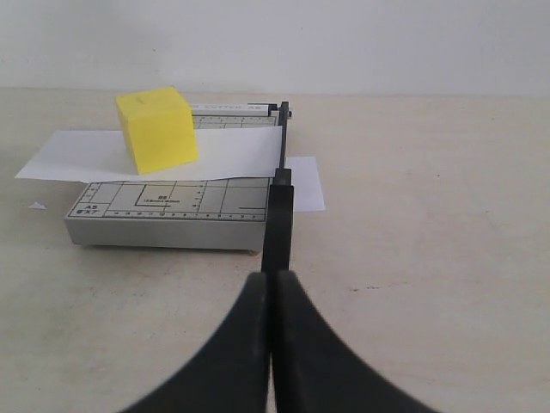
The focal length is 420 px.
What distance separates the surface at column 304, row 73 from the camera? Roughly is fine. About 65 centimetres from the camera.
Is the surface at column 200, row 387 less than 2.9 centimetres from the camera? No.
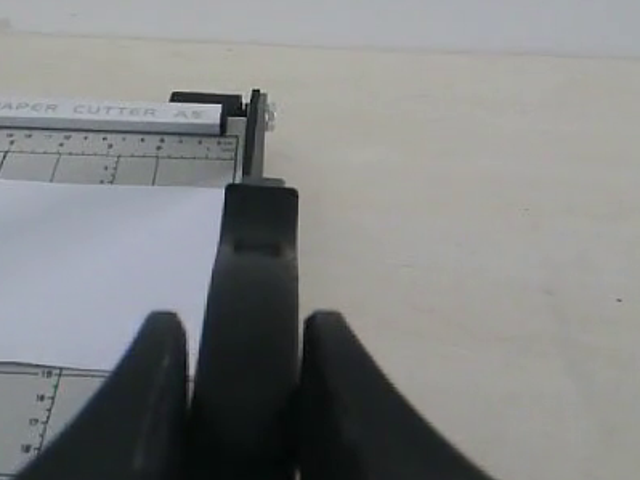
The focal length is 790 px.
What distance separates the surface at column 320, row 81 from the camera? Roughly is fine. About 53 centimetres from the camera.
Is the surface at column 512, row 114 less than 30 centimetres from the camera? No.
